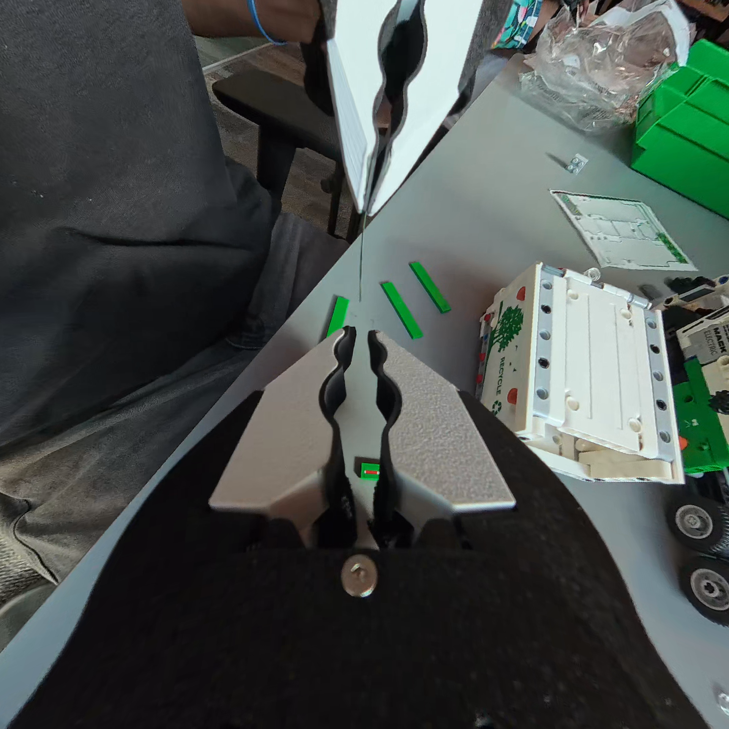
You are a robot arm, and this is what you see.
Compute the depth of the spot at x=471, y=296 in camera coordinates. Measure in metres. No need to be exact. It's 0.24 m away.
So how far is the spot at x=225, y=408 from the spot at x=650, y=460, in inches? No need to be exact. My estimate is 8 in.
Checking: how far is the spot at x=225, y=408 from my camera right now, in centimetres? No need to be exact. Maybe 16 cm.
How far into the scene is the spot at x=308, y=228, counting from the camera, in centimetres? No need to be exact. It's 43 cm away.
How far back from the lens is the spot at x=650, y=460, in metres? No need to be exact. The depth is 0.14 m.
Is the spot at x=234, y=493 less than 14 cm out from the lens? yes
